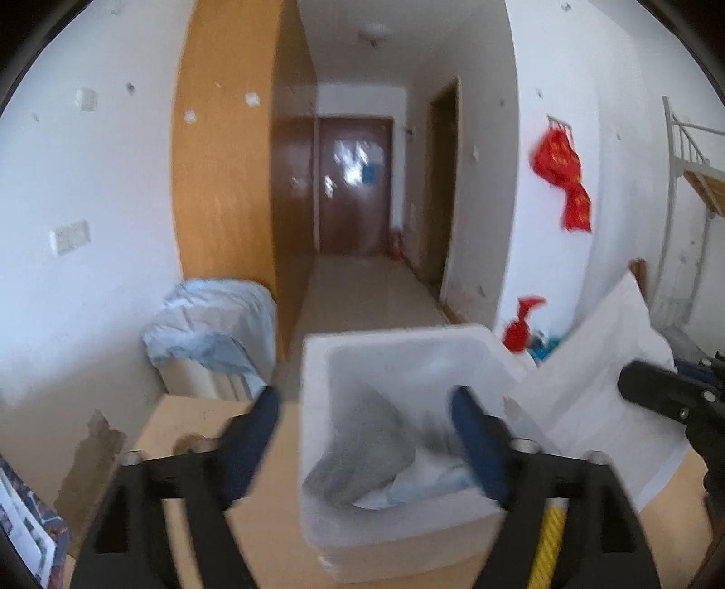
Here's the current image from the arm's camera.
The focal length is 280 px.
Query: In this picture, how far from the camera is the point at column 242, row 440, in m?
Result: 0.076 m.
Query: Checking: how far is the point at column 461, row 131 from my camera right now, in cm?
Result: Estimated at 169.3 cm.
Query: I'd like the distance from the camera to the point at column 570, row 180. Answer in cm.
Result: 106.0 cm or so.
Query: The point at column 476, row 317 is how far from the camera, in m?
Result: It's roughly 1.785 m from the lens.
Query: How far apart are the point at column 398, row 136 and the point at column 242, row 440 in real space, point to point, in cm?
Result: The distance is about 401.3 cm.
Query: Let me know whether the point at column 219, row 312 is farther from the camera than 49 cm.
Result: Yes
